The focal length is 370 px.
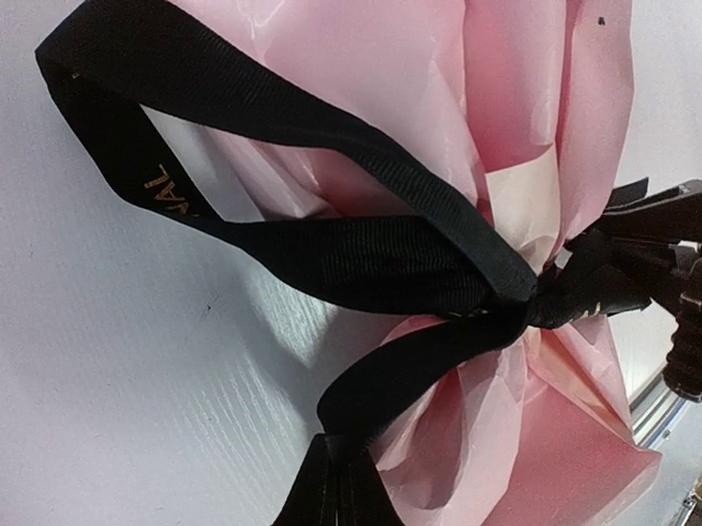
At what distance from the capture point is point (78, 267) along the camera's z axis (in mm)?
114

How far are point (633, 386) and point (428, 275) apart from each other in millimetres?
289

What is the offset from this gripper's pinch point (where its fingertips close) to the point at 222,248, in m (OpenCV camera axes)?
(-0.043, -0.055, 0.036)

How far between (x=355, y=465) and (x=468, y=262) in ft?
0.178

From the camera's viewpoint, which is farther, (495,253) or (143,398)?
(143,398)

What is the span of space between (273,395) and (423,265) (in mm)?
90

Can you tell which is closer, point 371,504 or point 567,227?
point 371,504

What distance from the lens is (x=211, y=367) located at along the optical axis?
5.27 inches

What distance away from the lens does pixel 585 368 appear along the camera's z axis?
118 mm

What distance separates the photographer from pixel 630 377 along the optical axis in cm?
23.1

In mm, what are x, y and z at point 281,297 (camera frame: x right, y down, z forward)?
(-23, 15, 138)

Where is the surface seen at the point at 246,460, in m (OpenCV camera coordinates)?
(-0.042, 0.090, 0.144)

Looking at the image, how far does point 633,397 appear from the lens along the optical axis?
240 millimetres

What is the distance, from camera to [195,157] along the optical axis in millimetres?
115

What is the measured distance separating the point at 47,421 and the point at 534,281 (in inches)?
7.51

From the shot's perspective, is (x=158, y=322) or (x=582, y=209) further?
(x=158, y=322)

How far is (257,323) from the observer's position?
0.137 metres

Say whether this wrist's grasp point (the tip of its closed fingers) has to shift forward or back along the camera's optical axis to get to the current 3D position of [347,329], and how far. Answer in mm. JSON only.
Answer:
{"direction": "forward", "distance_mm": 55}

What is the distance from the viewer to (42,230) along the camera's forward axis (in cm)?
10.7

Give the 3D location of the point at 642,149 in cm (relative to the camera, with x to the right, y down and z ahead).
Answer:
(21.4, -7.6, 19.8)

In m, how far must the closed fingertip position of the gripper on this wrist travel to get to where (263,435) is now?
0.066

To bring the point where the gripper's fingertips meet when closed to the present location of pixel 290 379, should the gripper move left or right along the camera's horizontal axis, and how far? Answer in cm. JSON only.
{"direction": "left", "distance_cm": 2.1}

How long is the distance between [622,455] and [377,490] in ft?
0.479

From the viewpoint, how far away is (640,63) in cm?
19.1

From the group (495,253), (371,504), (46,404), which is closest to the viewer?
(371,504)

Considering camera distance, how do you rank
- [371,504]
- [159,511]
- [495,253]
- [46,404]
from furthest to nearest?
[159,511]
[46,404]
[495,253]
[371,504]

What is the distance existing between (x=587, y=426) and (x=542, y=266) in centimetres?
9.9
